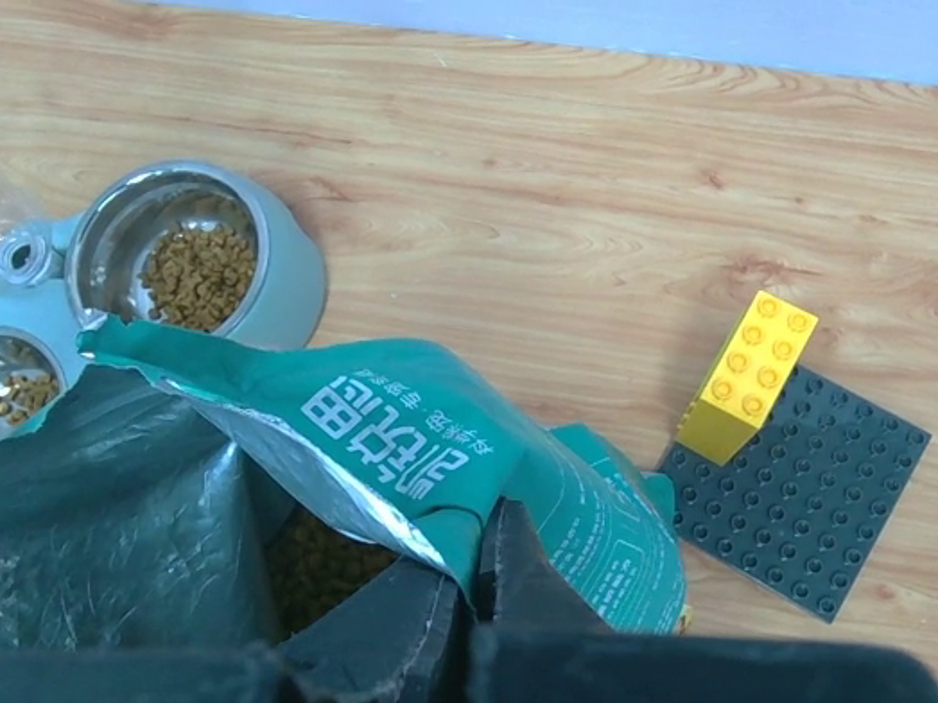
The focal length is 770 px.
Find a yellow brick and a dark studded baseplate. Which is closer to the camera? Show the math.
Yellow brick: at (755, 359), depth ≈ 37.1 cm
Dark studded baseplate: at (782, 512), depth ≈ 44.9 cm
Compare the depths: 37.1 < 44.9
Closer to the camera: yellow brick
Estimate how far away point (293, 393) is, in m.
0.127
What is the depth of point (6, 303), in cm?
48.3
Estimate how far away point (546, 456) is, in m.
0.148
